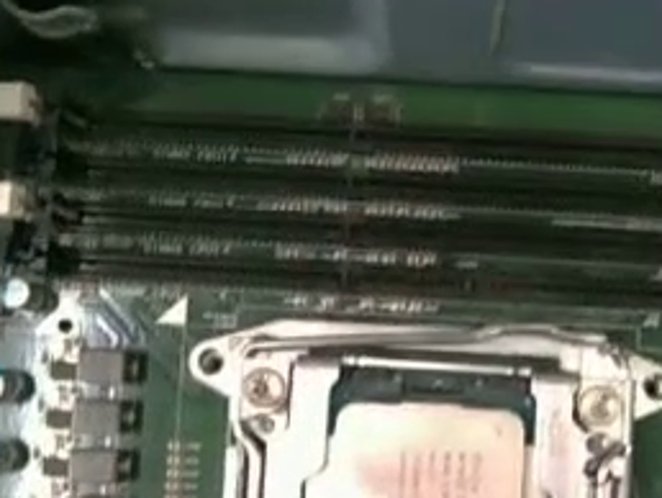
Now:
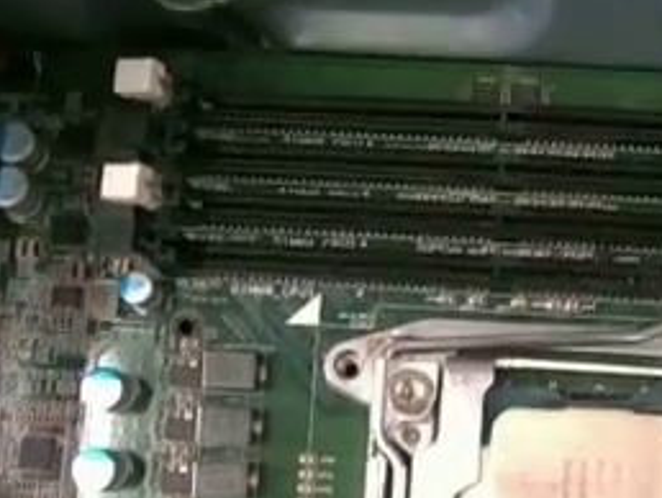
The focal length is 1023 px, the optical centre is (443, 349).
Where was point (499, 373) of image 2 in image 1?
[345, 370]
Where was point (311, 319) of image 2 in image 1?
[179, 319]
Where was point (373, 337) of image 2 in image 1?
[234, 336]
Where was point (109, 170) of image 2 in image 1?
out of view
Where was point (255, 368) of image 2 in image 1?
[126, 363]
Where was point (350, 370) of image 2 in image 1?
[214, 366]
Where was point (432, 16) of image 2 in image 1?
[287, 39]
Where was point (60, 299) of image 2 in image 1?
out of view
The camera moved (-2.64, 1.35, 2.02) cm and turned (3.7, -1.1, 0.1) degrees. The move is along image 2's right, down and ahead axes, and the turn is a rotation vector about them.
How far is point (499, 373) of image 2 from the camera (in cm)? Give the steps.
Match in image 1: (345, 370)
Lens distortion: small
With the camera's turn undone = (345, 370) rotated by (-3.7, 1.1, -0.1) degrees = (365, 436)
Parallax in x = 365 - 499 = -134 px
Pixels from centre = 365 - 443 = -78 px
Depth = (focal length · move right - pixels from centre · move ahead) / parallax = (1023 · (-2.64) - (-78) · 2.02) / (-134) = (-2700.72 - (-157.56)) / (-134) = -2543.16 / (-134) = 19.0 cm
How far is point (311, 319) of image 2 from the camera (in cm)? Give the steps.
Match in image 1: (179, 319)
Lens distortion: small
With the camera's turn undone = (179, 319) rotated by (-3.7, 1.1, -0.1) degrees = (200, 386)
Parallax in x = 200 - 311 = -111 px
Pixels from centre = 200 - 443 = -243 px
Depth = (focal length · move right - pixels from centre · move ahead) / parallax = (1023 · (-2.64) - (-243) · 2.02) / (-111) = (-2700.72 - (-490.86)) / (-111) = -2209.86 / (-111) = 19.9 cm
